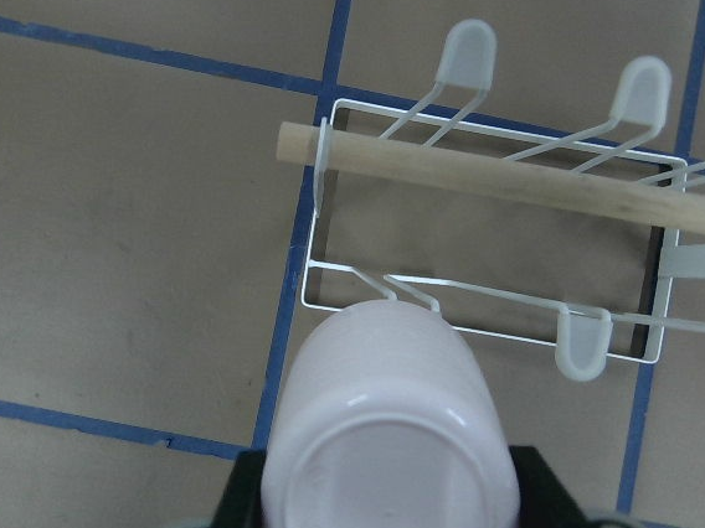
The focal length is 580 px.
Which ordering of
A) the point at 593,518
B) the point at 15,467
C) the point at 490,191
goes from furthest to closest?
the point at 15,467 > the point at 490,191 > the point at 593,518

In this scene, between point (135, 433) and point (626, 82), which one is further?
point (135, 433)

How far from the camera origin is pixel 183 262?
36.4 cm

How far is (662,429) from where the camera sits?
1.227 ft

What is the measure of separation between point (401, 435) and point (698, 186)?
342 millimetres

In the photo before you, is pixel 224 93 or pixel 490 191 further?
pixel 224 93

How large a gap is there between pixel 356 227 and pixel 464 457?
247 mm

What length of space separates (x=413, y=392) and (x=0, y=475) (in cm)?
34.1

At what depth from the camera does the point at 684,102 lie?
1.243 feet

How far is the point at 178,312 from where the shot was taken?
363mm

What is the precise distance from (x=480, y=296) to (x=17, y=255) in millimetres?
294

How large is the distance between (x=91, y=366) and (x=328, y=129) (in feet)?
0.832

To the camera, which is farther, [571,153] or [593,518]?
[571,153]

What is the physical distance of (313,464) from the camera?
0.132m

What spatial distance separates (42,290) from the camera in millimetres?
360

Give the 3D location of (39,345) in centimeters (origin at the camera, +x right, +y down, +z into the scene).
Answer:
(-19.7, 5.1, 35.9)

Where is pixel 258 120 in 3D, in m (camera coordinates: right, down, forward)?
(-0.060, -0.091, 0.368)

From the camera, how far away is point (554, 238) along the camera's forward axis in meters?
0.374

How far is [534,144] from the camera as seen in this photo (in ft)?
1.225

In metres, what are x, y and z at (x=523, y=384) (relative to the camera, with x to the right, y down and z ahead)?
(0.109, 0.078, 0.371)

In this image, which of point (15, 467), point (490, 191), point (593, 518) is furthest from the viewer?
point (15, 467)

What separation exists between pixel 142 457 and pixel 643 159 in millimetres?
374

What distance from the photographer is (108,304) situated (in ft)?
1.186
